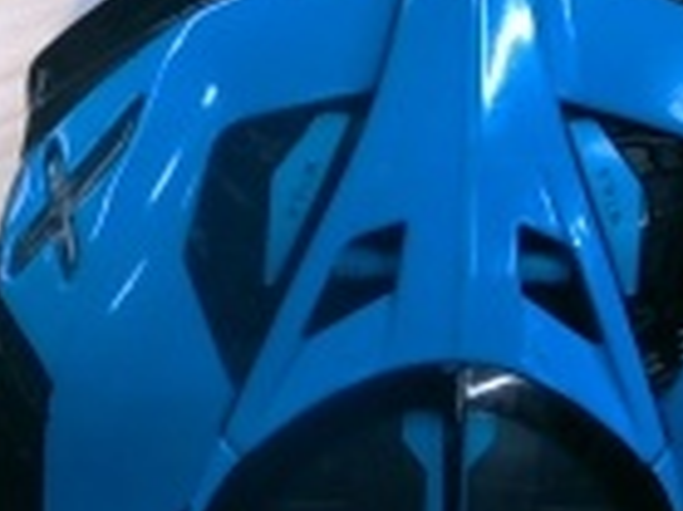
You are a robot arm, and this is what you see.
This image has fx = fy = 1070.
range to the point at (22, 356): 7.2 centimeters
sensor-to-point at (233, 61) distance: 7.0 centimeters
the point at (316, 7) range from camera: 7.0 centimeters
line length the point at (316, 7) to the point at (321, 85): 0.5 centimeters
